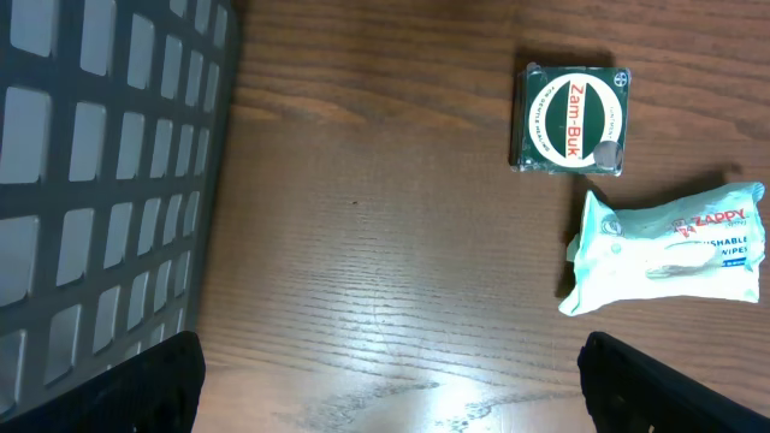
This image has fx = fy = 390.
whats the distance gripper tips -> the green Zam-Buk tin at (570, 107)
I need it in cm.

About 20.2 centimeters.

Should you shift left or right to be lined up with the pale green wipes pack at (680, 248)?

Hmm, right.

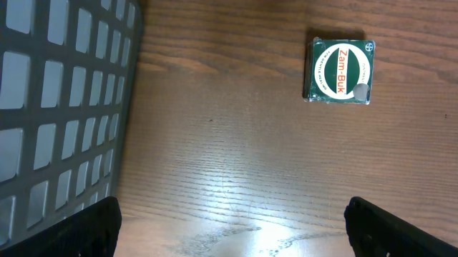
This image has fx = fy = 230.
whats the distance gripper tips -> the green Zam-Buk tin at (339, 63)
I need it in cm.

About 20.2 centimeters.

